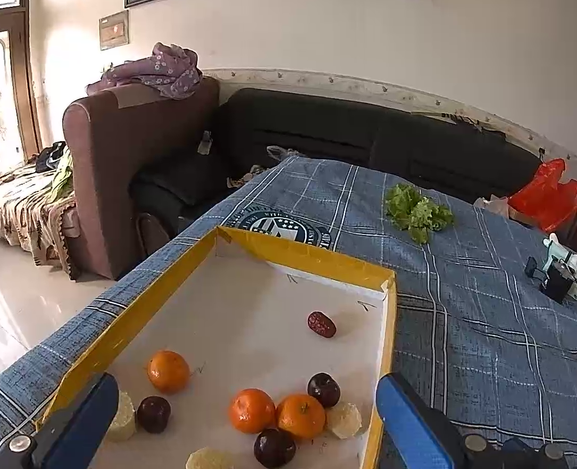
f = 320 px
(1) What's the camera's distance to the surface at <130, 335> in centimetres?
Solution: 25.6 cm
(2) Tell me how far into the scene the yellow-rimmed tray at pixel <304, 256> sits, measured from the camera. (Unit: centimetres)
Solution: 38.0 cm
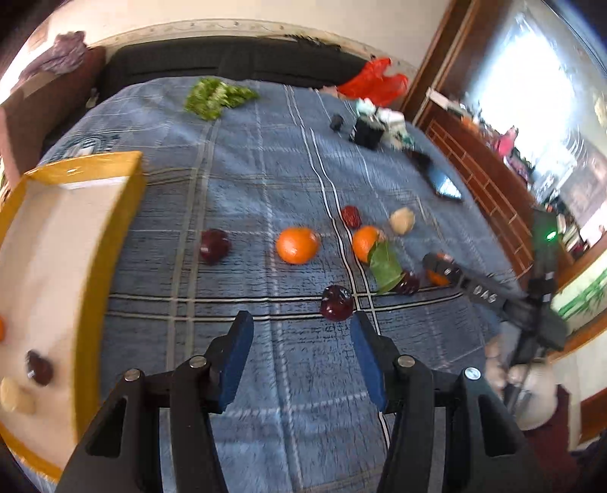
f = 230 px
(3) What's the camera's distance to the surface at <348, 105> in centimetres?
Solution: 51.0 cm
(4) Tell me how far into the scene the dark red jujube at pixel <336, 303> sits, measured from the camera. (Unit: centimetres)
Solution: 17.5 cm
